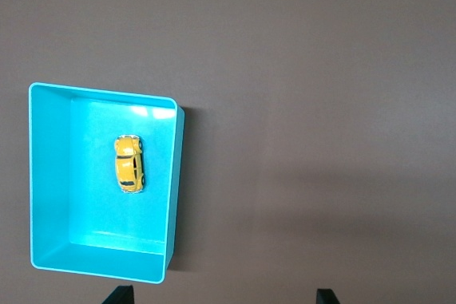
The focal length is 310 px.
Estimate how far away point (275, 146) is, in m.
0.60
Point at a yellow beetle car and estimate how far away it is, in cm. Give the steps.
Position in the image: (128, 145)
Endpoints: (127, 134), (130, 191)
Apparent size = sqrt((130 - 127)^2 + (191 - 134)^2) = 57 px
Real size: about 10.7 cm
Distance from the camera = focal length * real size / apparent size = 310 * 10.7 / 57 = 58.2 cm
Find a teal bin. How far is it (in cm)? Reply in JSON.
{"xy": [93, 229], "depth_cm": 63.7}
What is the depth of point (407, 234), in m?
0.62
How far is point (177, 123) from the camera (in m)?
0.52
